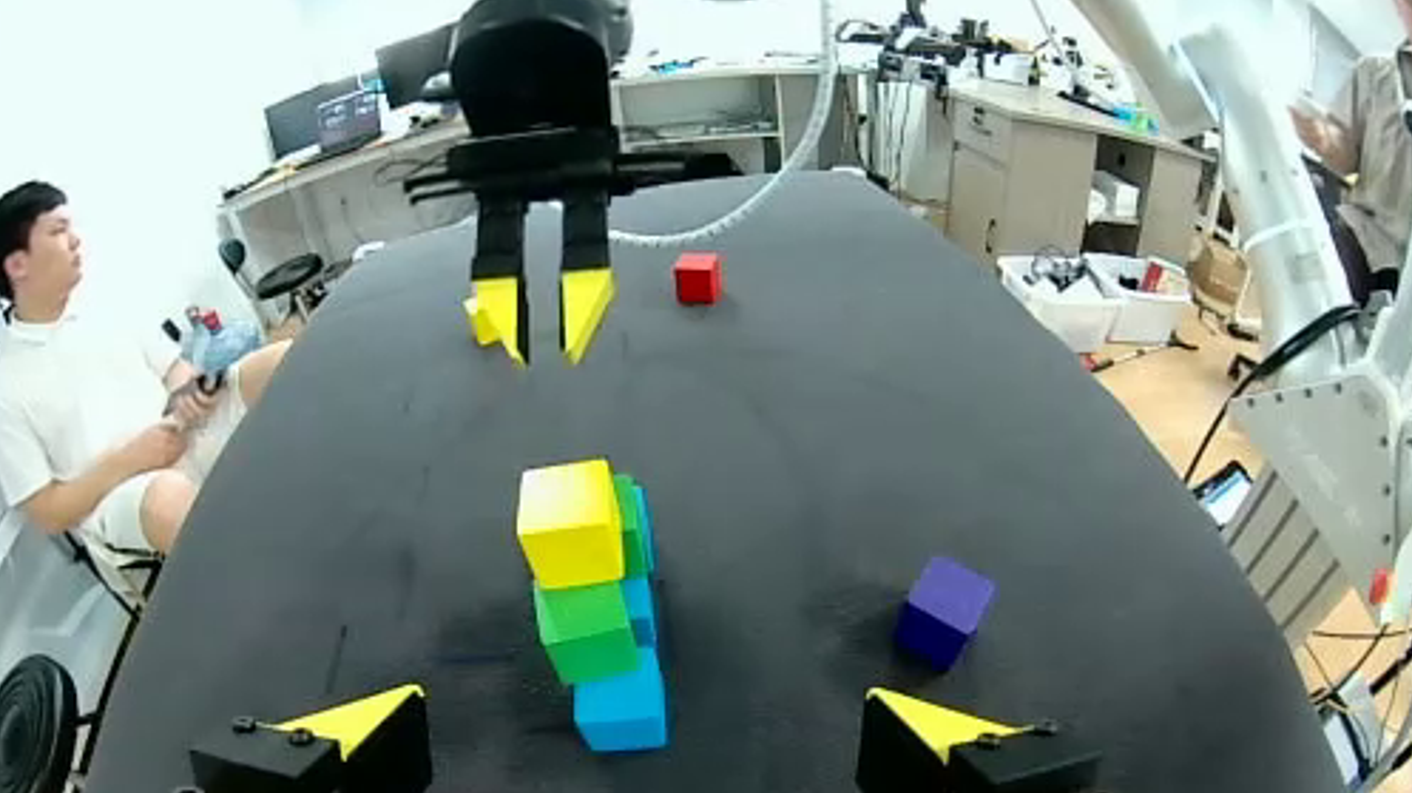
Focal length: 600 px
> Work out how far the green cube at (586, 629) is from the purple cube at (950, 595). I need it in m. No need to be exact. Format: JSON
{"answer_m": 0.14}
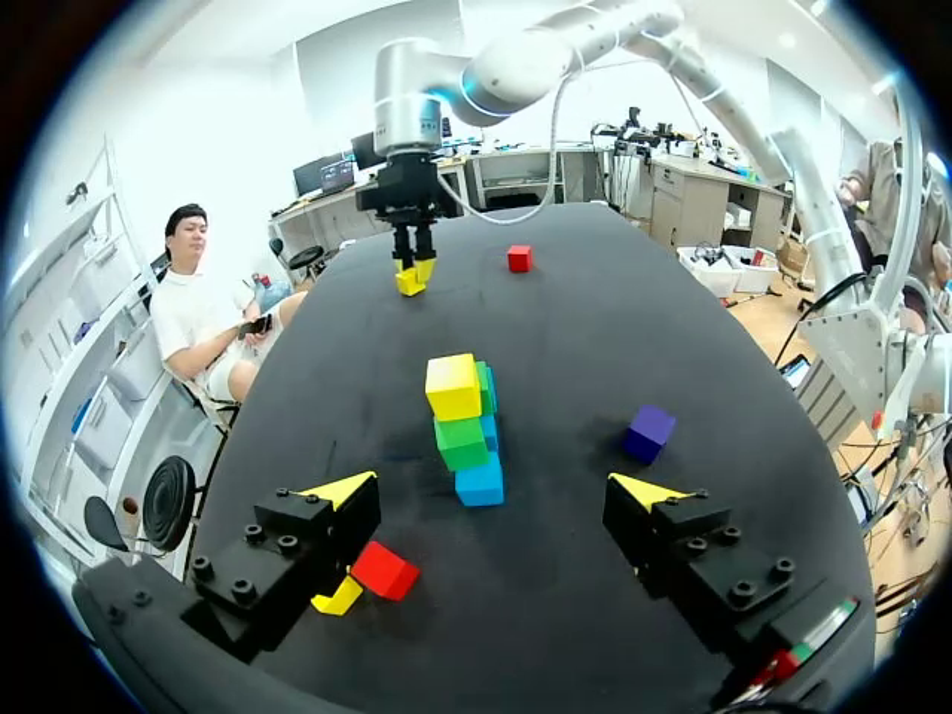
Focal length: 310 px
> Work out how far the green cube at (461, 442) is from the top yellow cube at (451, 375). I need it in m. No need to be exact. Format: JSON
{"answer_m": 0.04}
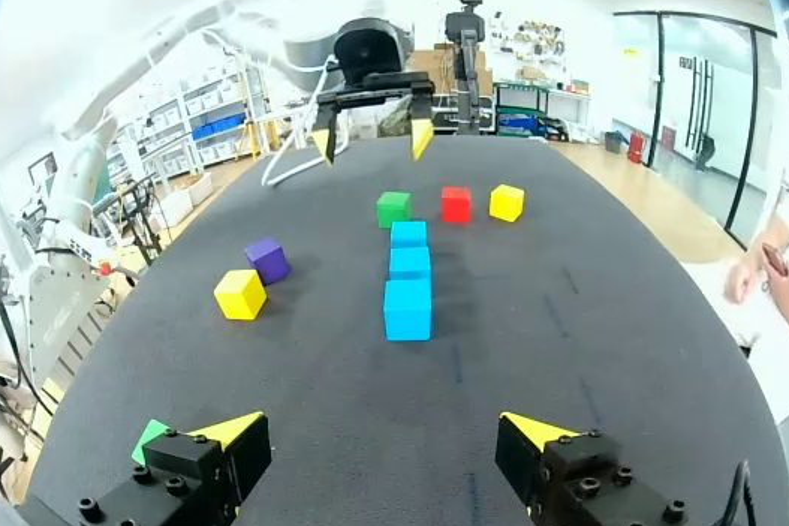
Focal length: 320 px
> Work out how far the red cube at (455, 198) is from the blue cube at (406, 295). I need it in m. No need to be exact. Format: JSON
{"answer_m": 0.17}
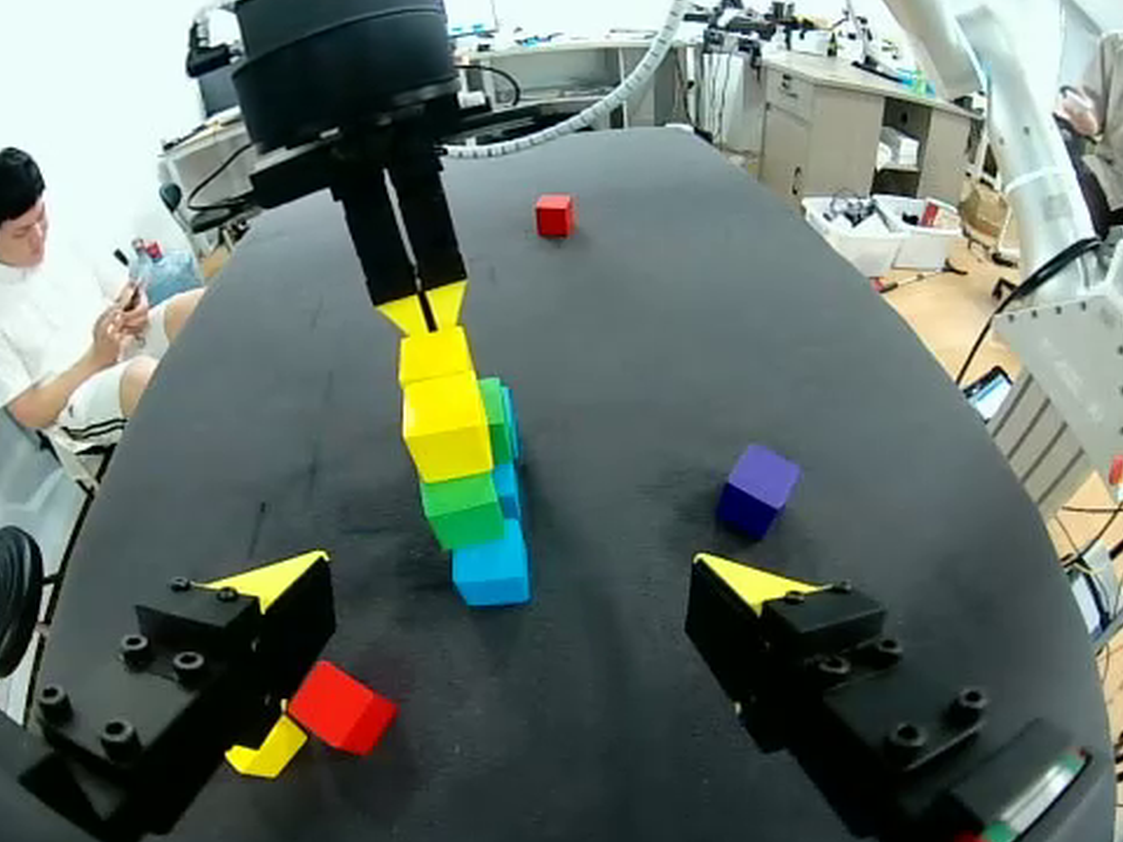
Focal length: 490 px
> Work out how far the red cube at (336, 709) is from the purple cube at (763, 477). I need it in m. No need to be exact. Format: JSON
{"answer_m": 0.22}
